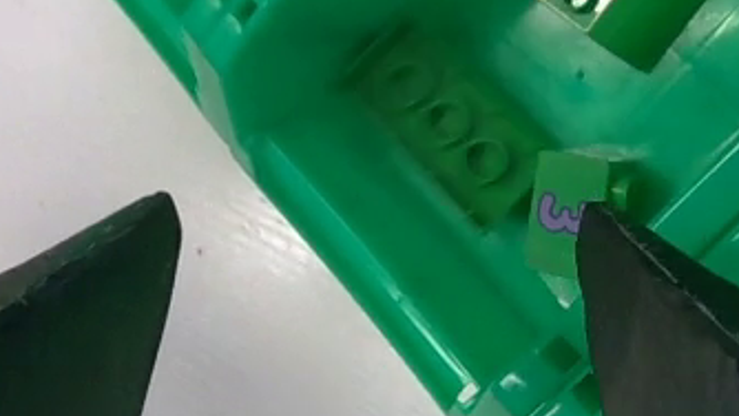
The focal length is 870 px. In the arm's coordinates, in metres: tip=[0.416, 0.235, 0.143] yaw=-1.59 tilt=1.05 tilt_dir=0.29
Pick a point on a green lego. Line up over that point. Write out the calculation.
Green lego: at (459, 127)
Going straight down, the gripper lands at: (545, 211)
Gap right in the image ≈ -0.035 m
Gap up in the image ≈ 0.024 m
Image right, in the arm's axes = (cos(yaw), sin(yaw)) = (cos(-1.59), sin(-1.59)) = (-0.019, -1.000)
Image up, in the arm's axes = (-sin(yaw), cos(yaw)) = (1.000, -0.019)
Move = gap right * image right + gap up * image up = -0.035 * (-0.019, -1.000) + 0.024 * (1.000, -0.019) = (0.025, 0.035) m
Target = tip + move = (0.416, 0.235) + (0.025, 0.035) = (0.441, 0.270) m
Distance to move = sqrt(0.025^2 + 0.035^2) = 0.043 m
Lined up to begin with (within 0.02 m)? 0.043 >= 0.02, so no
